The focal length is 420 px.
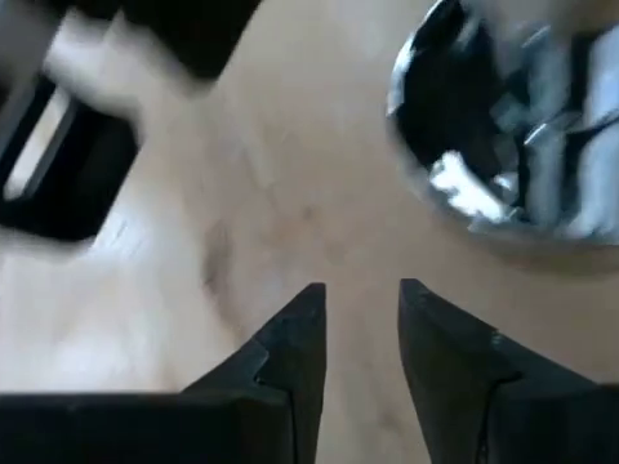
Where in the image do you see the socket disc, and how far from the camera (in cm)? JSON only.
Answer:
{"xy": [582, 143], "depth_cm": 10.6}

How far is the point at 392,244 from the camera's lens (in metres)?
0.128

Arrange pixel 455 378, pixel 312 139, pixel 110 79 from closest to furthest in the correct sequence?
pixel 455 378
pixel 312 139
pixel 110 79

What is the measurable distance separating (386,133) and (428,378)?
89 millimetres

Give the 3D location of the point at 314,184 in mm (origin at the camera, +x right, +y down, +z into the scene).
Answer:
(2, -17, 152)

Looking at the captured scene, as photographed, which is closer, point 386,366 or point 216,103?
point 386,366

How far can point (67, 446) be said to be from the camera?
0.036m

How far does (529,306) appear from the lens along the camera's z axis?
0.103 meters

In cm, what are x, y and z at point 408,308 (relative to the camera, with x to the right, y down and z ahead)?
(2.2, 1.7, 9.1)

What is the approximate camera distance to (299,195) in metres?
0.154

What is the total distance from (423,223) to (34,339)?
0.196 meters

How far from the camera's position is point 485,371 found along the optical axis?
60 millimetres

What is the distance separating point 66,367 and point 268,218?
117 mm

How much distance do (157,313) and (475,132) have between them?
13.5 cm

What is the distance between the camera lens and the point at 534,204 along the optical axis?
10.7cm

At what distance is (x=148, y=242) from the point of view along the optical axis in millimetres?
188

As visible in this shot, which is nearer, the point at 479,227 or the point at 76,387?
the point at 479,227

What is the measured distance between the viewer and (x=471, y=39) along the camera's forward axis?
0.128 metres
